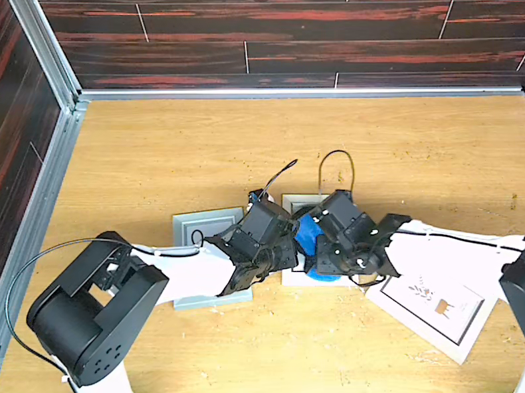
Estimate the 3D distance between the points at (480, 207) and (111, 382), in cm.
78.6
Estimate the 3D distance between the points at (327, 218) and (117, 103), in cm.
71.5
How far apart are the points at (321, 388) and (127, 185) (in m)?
0.573
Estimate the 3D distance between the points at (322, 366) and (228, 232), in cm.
29.4
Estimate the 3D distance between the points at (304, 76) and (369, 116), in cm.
19.4
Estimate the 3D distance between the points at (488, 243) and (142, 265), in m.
0.379
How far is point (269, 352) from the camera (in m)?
0.850
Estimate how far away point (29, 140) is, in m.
1.089
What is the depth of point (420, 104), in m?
1.214
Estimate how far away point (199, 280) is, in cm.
60.8
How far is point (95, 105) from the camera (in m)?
1.228
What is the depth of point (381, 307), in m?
0.886
